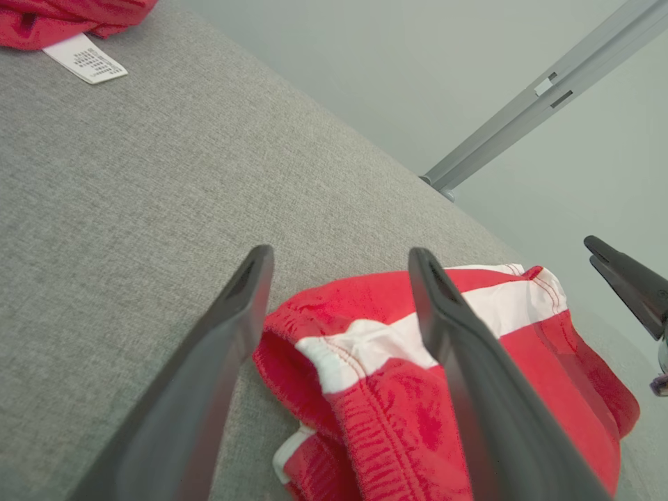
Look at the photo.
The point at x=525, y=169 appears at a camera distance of 64.2 cm.
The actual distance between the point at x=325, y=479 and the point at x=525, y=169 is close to 68.1 cm.
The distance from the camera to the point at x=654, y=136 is 55.5 cm.
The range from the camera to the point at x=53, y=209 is 12.9 cm.
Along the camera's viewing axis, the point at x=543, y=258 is 78.8 cm out.
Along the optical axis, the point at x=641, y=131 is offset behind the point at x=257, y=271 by 46.0 cm.
